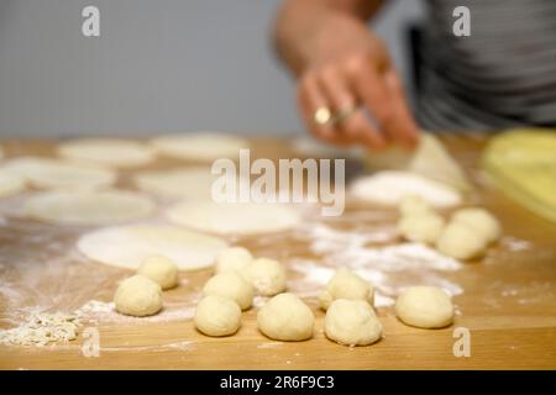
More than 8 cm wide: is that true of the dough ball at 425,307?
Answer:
No
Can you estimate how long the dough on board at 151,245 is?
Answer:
Approximately 11.5 cm
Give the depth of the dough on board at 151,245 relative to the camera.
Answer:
Approximately 91.4 cm
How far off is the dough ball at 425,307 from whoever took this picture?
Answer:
Approximately 79.2 cm
